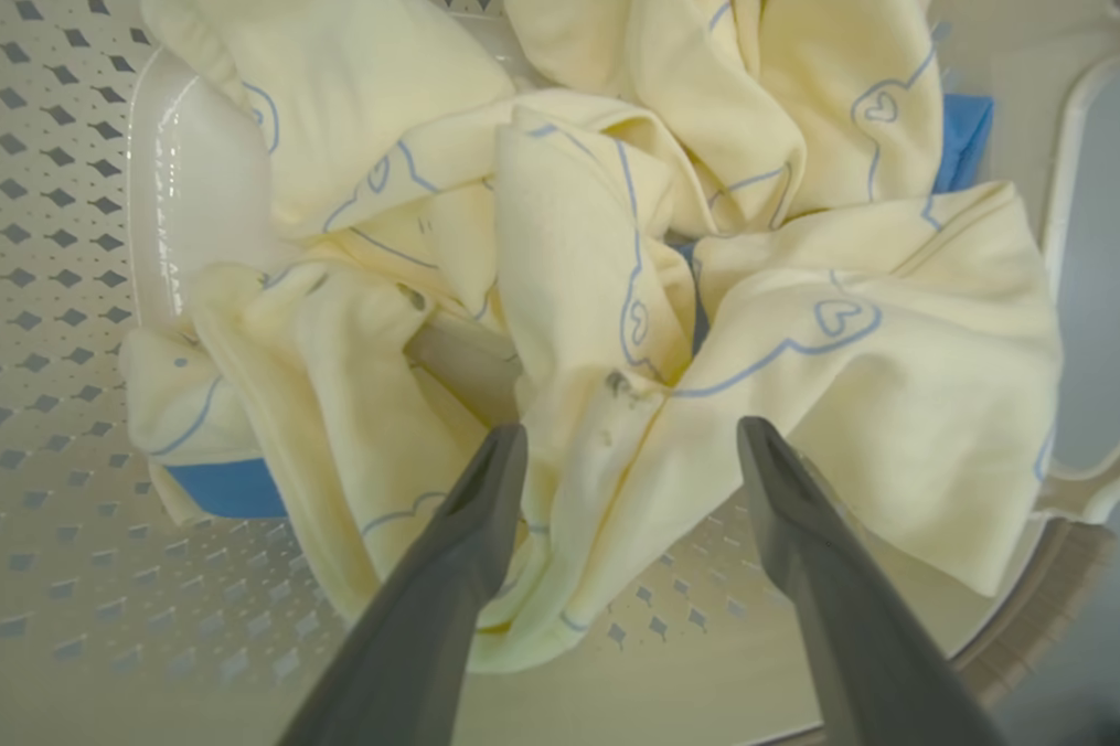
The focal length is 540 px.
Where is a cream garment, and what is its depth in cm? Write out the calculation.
Pixel: (292, 389)
Edge pixels: (188, 311), (1053, 311)
Apparent size = 1053 − 188 = 865 px
True size ≈ 21.4 cm
Depth = focal length × true size ÷ apparent size = 540 × 21.4 ÷ 865 = 13.4 cm
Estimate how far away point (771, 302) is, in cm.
11.5
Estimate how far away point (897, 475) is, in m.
0.119
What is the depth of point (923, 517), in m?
0.124
